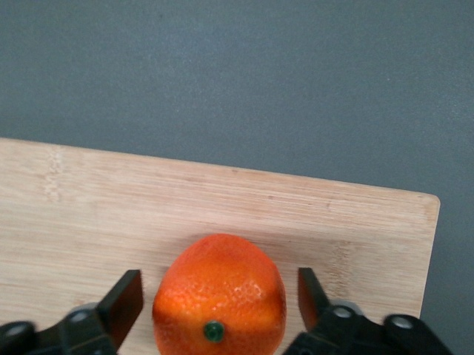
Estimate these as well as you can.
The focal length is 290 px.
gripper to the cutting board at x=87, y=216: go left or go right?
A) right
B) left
B
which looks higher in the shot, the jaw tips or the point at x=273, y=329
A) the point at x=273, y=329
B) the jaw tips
B
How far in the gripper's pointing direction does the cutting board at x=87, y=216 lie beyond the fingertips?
1.8 cm
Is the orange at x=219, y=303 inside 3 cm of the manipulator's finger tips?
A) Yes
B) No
B
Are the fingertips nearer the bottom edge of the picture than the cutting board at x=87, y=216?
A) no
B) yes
B
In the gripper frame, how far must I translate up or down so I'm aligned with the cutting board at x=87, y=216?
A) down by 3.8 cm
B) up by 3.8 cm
B
